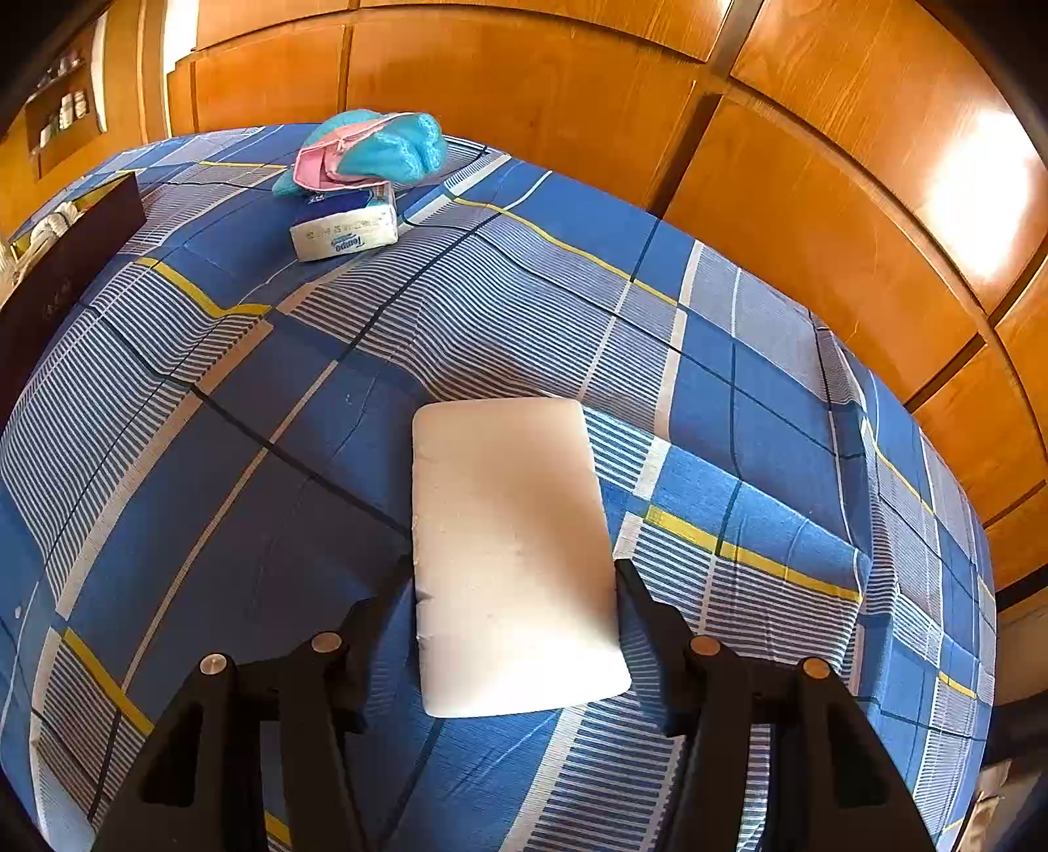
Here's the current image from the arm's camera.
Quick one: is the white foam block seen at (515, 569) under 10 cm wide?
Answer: yes
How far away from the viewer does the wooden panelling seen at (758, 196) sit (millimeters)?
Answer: It's 252 mm away.
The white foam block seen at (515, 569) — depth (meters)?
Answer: Estimated at 0.104 m.
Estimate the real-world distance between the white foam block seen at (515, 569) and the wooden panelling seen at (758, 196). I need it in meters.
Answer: Just about 0.370 m.
